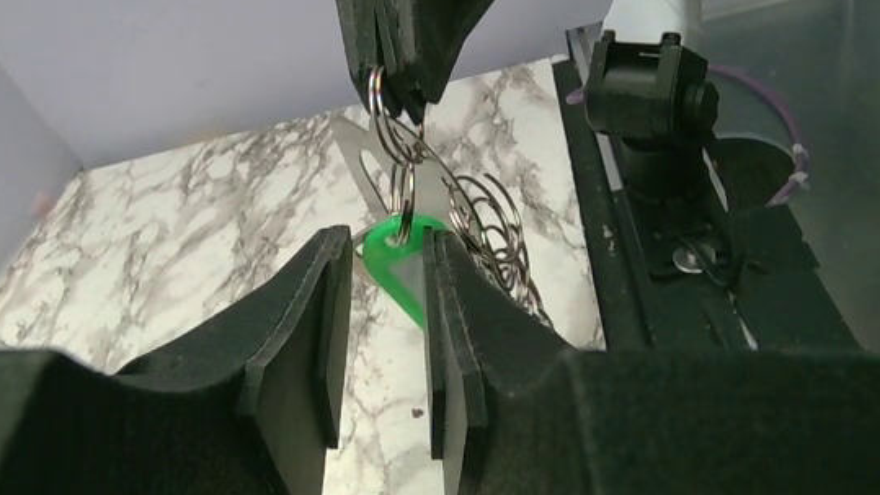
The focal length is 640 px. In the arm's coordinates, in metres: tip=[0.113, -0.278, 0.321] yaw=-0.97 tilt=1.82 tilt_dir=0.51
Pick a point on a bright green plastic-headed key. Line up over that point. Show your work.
Bright green plastic-headed key: pixel (397, 267)
Going straight down, the gripper lands at: (387, 248)
Gap right in the image ~ 0.000 m
Gap up in the image ~ 0.001 m
Image right, in the arm's axes = (cos(yaw), sin(yaw)) = (cos(-0.97), sin(-0.97)) = (0.565, -0.825)
Image up, in the arm's axes = (-sin(yaw), cos(yaw)) = (0.825, 0.565)
Move = gap right * image right + gap up * image up = 0.000 * (0.565, -0.825) + 0.001 * (0.825, 0.565) = (0.001, 0.001) m
New position = tip + move = (0.113, -0.278) + (0.001, 0.001) = (0.114, -0.277) m
Distance to move = sqrt(0.001**2 + 0.001**2) = 0.001 m
Lined up to begin with (within 0.02 m)? 0.001 < 0.02, so yes
